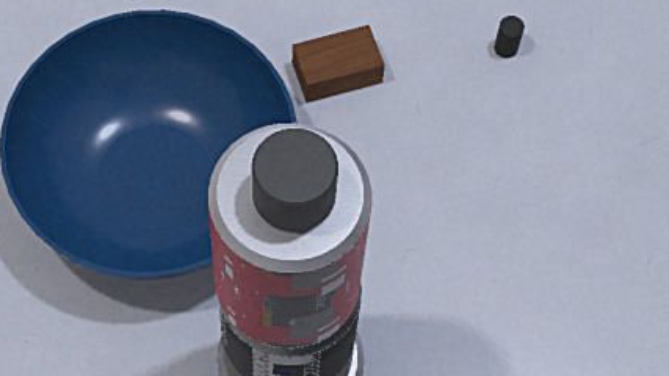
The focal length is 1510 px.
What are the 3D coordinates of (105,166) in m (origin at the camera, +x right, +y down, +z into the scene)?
(-0.146, -0.013, 0.958)

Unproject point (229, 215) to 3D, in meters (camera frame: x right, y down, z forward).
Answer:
(-0.047, 0.012, 0.673)

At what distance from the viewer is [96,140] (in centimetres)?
96.4

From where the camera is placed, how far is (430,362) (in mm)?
916

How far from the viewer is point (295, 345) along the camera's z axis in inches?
29.75

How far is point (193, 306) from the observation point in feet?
3.03

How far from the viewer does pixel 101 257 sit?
0.91 m

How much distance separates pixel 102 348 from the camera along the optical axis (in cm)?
91.1

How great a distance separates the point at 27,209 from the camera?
2.951ft

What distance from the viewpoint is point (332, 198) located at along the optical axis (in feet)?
2.17

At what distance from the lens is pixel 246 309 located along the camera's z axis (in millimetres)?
725
